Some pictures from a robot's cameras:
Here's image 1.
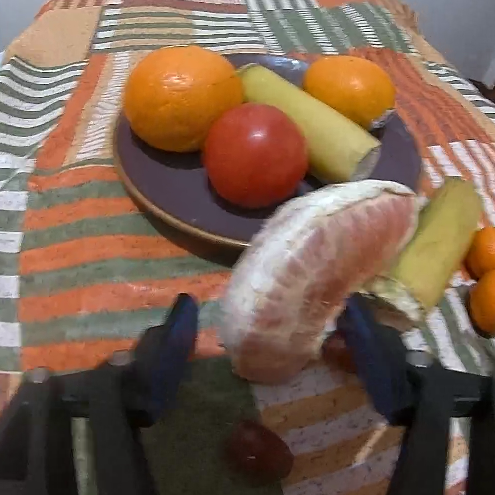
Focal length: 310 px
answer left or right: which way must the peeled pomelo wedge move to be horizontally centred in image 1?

left

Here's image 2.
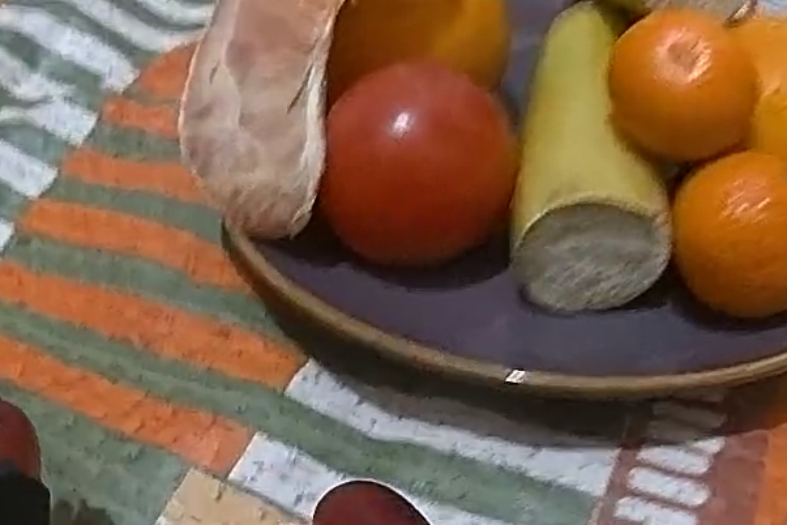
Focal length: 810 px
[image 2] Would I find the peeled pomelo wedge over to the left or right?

left

